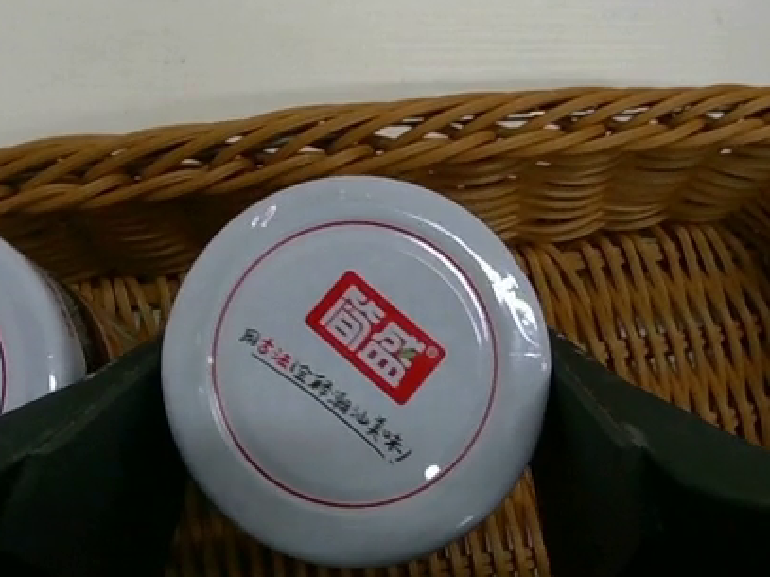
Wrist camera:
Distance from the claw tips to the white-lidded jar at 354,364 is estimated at 1.3 inches.
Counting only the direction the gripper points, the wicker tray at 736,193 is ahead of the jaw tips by 2.5 inches.
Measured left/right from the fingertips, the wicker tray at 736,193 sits 4.1 inches right.
